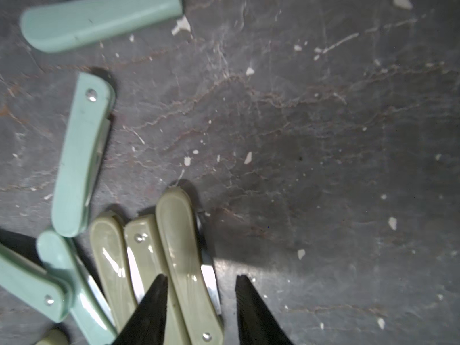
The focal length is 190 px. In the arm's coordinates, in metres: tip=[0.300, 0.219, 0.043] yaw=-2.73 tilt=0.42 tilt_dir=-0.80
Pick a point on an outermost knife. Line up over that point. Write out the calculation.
Outermost knife: pixel (180, 239)
Spot straight below the gripper: (212, 255)
Gap right in the picture: about -0.018 m
Gap up in the picture: about 0.013 m
Picture right, in the arm's axes = (cos(yaw), sin(yaw)) = (cos(-2.73), sin(-2.73)) = (-0.916, -0.400)
Picture up, in the arm's axes = (-sin(yaw), cos(yaw)) = (0.400, -0.916)
Move = gap right * picture right + gap up * picture up = -0.018 * (-0.916, -0.400) + 0.013 * (0.400, -0.916) = (0.022, -0.005) m
Target = tip + move = (0.300, 0.219) + (0.022, -0.005) = (0.322, 0.214) m
Length of the move = sqrt(0.022^2 + (-0.005)^2) = 0.023 m
Lined up already (within 0.02 m)? 0.023 >= 0.02, so no
